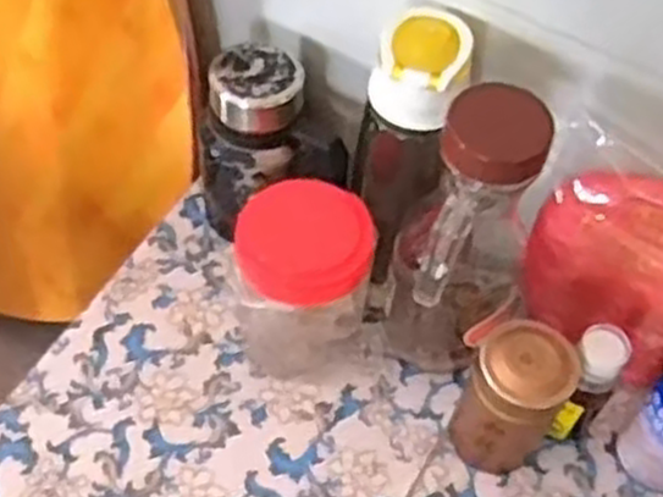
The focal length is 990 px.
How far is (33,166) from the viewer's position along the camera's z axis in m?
1.00

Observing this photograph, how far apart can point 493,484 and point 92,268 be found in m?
0.56

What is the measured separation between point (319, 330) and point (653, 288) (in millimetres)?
236

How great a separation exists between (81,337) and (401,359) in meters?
0.25

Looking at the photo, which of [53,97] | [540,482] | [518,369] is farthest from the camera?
[53,97]

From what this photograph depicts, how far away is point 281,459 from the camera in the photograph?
0.72m

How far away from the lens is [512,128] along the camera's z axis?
0.59m

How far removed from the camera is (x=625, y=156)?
0.67 metres

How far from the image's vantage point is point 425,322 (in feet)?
2.44

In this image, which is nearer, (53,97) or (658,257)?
(658,257)

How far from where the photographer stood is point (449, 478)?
718mm

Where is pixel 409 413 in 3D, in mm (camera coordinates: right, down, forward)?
(59, 125, 746)

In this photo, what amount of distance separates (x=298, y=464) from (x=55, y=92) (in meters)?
0.40

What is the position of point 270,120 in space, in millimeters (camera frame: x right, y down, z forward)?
(-45, -95, 735)

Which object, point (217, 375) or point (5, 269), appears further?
point (5, 269)

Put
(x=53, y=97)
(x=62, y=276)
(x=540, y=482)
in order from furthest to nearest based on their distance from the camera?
(x=62, y=276) → (x=53, y=97) → (x=540, y=482)

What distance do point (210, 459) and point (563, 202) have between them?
1.028 ft

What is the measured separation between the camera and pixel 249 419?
0.73m

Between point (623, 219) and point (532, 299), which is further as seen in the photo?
point (532, 299)

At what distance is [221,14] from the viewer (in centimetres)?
78.3

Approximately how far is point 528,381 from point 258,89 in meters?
0.28

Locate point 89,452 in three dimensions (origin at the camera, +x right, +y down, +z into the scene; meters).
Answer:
(-0.177, 0.149, 0.714)

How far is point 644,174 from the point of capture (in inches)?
25.84
